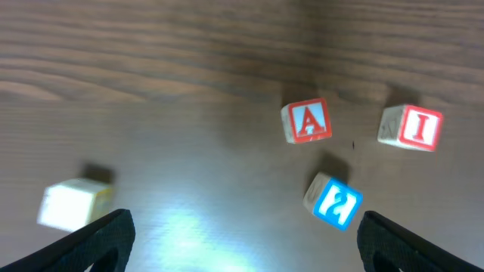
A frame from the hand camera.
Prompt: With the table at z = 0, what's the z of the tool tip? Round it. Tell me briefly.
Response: The tips are 5 in up.

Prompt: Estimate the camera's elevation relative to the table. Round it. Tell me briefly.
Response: It's 8 in up.

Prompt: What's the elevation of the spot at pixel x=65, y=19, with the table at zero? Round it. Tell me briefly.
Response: Its height is 0 in.

